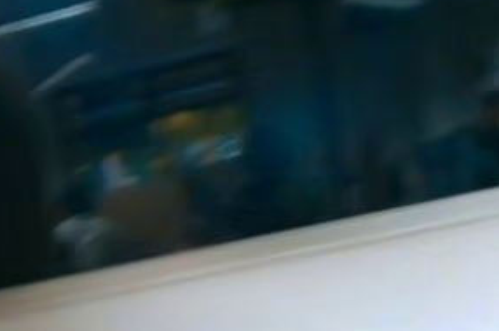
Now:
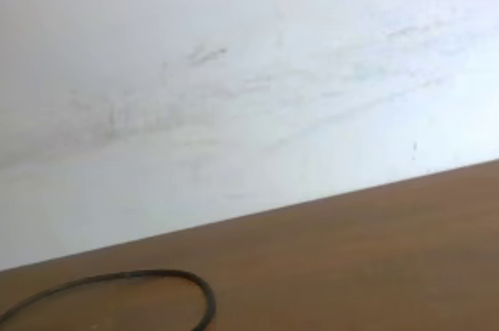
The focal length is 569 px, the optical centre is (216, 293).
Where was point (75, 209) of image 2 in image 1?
out of view
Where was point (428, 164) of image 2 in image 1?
out of view
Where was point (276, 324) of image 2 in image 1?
out of view
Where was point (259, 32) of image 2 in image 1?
out of view
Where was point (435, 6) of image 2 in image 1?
out of view
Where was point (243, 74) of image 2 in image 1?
out of view
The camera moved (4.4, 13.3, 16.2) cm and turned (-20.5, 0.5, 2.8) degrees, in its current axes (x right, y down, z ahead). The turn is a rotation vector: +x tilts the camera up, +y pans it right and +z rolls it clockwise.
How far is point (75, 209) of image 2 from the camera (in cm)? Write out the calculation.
Match in image 1: out of view, so can't triangulate
Depth ~ 62.9 cm
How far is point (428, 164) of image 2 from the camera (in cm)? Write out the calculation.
Match in image 1: out of view, so can't triangulate
Depth ~ 59.1 cm
